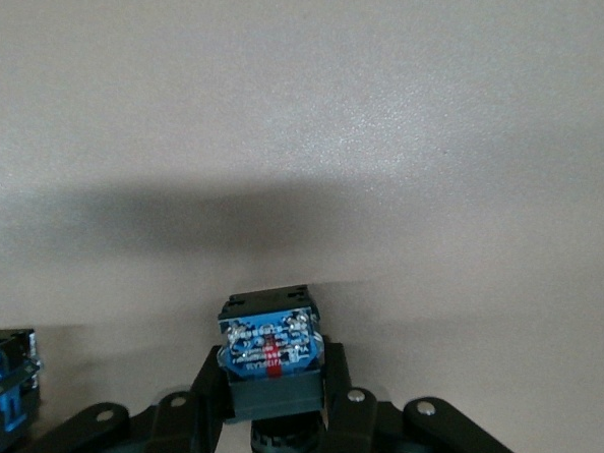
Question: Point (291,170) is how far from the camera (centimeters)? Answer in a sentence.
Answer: The camera is 15.8 centimetres from point (291,170).

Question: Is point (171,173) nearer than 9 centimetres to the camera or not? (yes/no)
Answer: no

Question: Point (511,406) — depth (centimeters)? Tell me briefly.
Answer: Close to 17.5 centimetres.

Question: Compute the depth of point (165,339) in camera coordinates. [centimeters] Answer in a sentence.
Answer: Its depth is about 16.6 centimetres.

